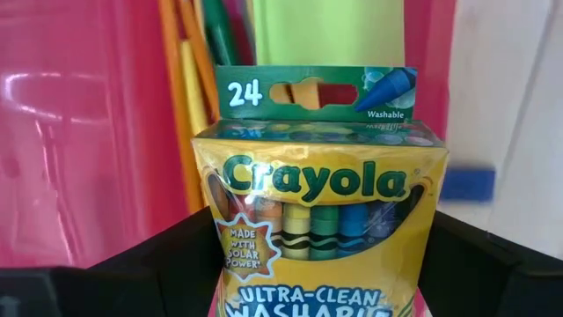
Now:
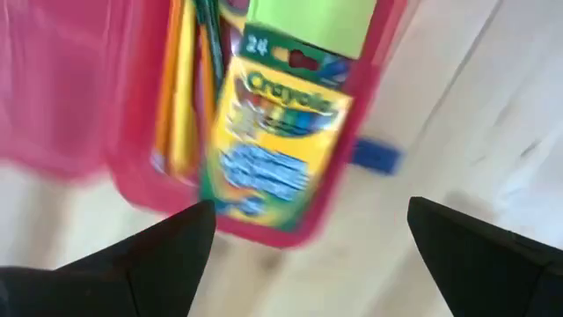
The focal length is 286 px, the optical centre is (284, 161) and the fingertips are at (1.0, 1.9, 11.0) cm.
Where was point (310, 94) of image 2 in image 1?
[354, 169]
